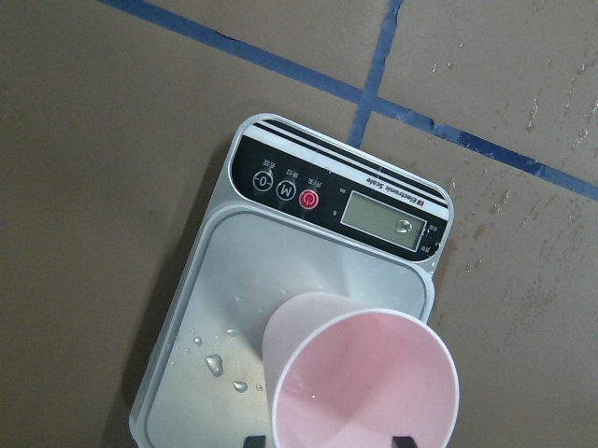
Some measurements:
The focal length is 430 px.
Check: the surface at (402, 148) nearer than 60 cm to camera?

yes

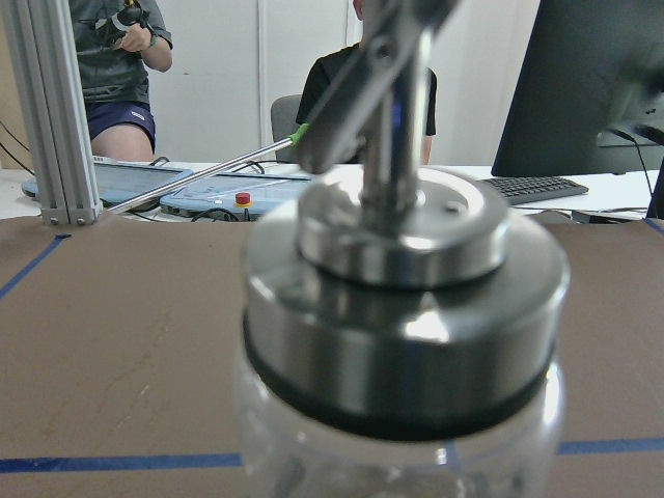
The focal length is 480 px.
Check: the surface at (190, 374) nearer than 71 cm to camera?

yes

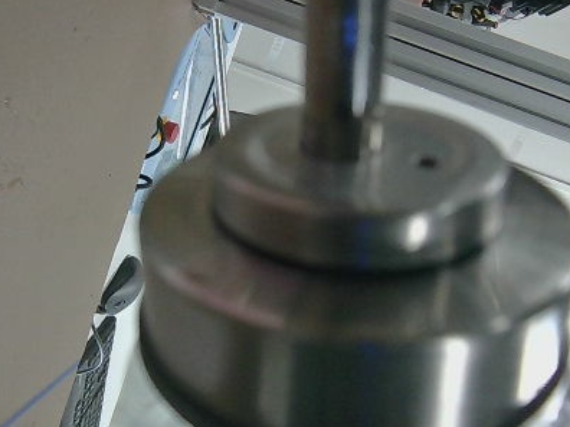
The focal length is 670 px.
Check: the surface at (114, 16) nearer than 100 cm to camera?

yes

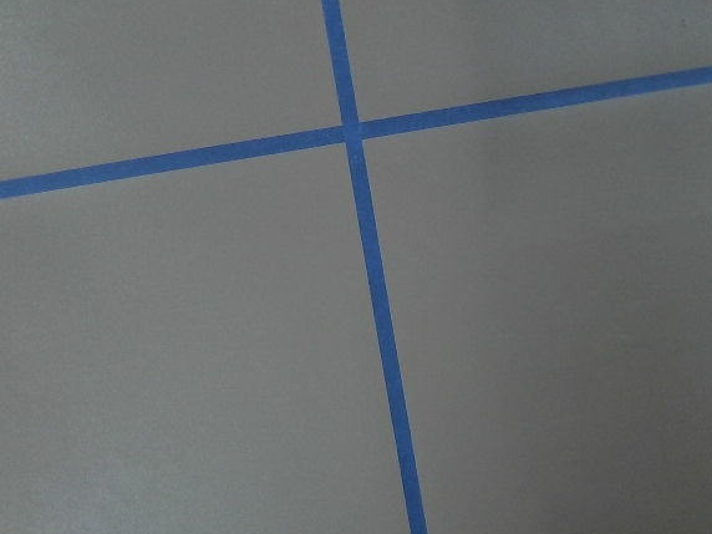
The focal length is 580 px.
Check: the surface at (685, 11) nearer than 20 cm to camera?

no

